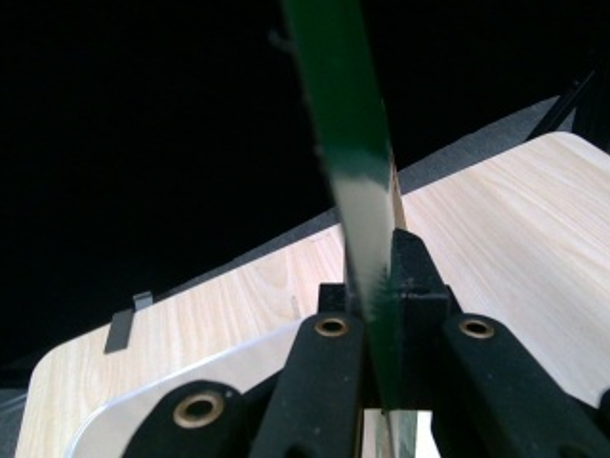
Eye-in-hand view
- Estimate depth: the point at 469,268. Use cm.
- I'd estimate 35.4 cm.
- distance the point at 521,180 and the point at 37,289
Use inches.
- Best guess: 38.4 in.
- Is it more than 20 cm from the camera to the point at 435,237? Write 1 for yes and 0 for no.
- 1
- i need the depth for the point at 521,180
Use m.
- Approximately 0.406 m.
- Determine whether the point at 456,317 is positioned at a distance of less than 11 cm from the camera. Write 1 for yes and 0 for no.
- 1
